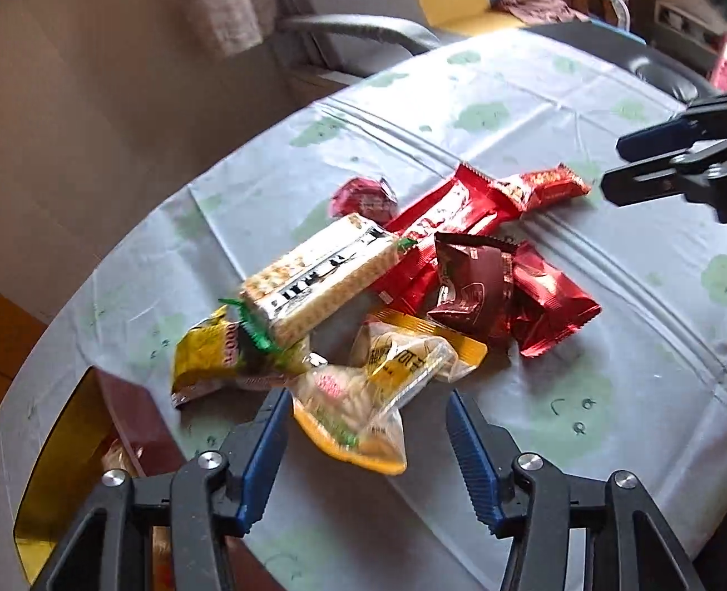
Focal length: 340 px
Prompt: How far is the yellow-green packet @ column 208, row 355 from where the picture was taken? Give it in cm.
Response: The camera is 19.1 centimetres from the yellow-green packet @ column 208, row 355.

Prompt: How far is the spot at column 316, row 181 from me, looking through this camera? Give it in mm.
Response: It's roughly 288 millimetres from the lens.

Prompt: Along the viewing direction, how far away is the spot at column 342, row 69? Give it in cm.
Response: Roughly 87.4 centimetres.

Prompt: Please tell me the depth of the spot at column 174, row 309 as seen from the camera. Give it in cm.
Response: Depth: 25.6 centimetres.

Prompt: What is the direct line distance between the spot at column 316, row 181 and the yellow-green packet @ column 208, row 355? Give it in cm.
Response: Just about 17.5 centimetres.

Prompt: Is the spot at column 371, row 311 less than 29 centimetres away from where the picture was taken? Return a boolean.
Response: True

